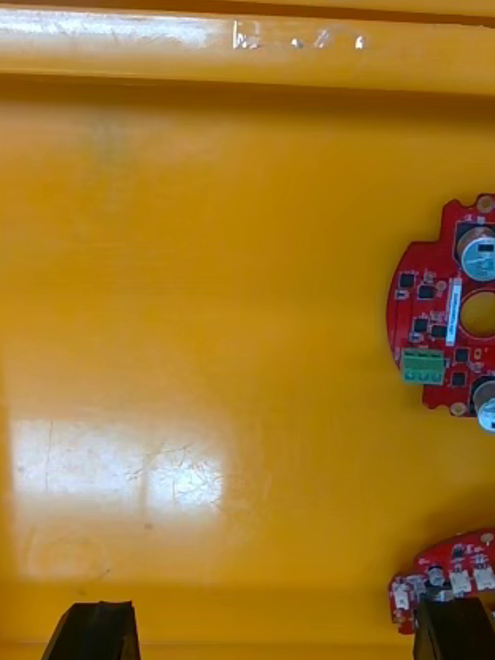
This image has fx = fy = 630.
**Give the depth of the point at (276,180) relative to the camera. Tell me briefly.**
Approximately 22.4 cm.

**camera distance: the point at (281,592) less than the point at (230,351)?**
No

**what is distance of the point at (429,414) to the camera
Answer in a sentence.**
Its depth is about 26.1 cm.

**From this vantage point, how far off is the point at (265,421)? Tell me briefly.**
Maybe 26.5 cm.

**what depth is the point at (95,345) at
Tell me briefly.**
Somewhere near 25.3 cm.

